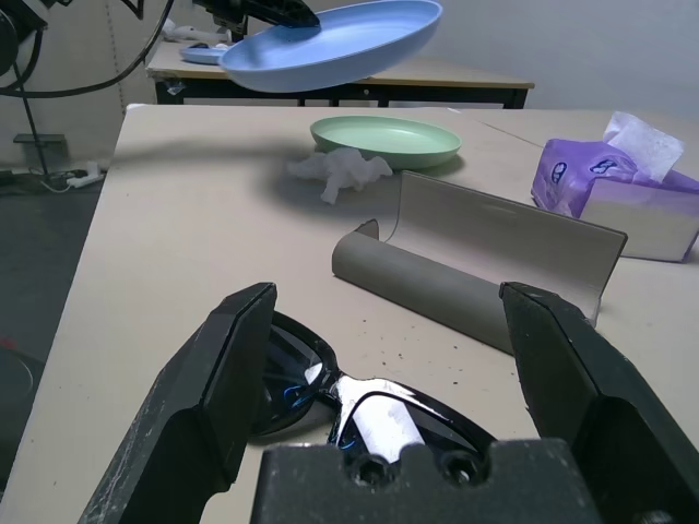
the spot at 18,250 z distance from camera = 1.65 meters
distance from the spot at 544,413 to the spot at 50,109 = 2.60 meters
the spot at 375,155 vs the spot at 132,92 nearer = the spot at 375,155
